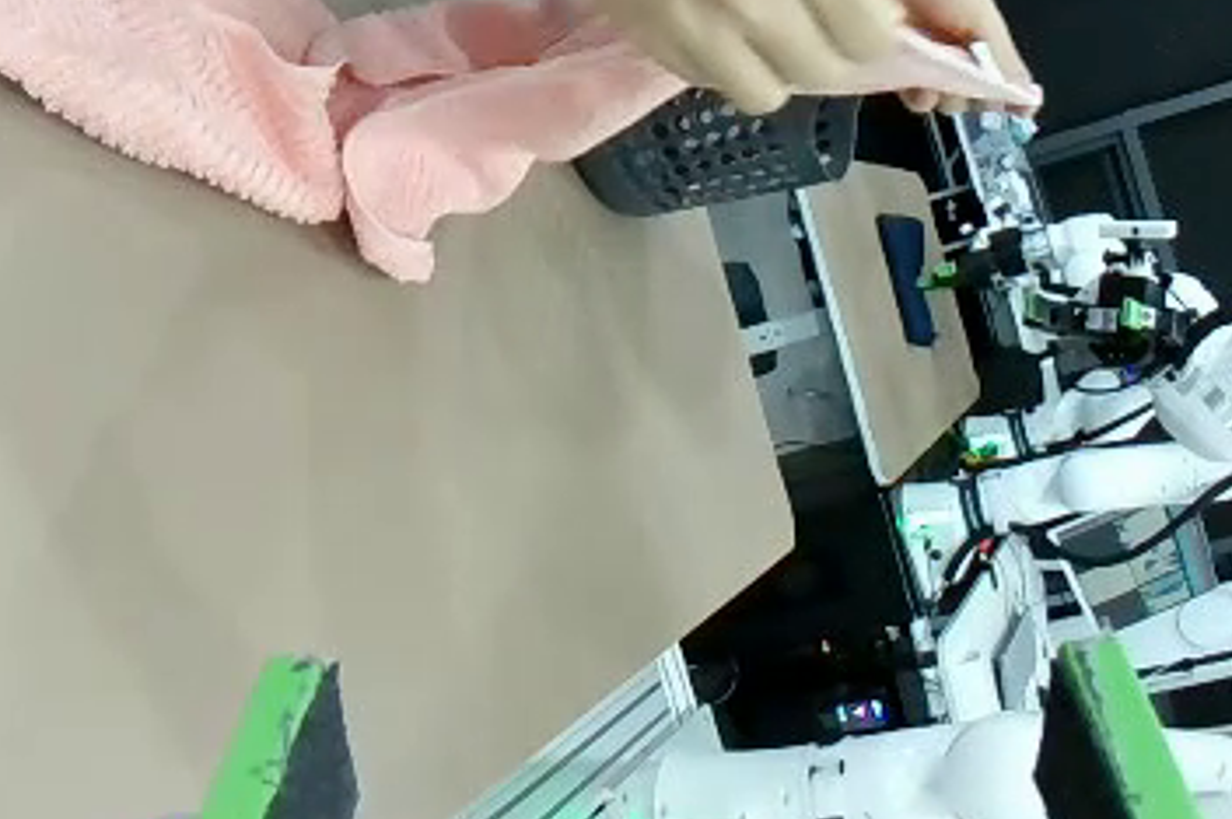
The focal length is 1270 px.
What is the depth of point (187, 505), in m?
0.552
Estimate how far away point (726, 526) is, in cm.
114.1
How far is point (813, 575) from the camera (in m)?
2.245
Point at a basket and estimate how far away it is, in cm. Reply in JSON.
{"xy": [694, 152], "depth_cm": 101.7}
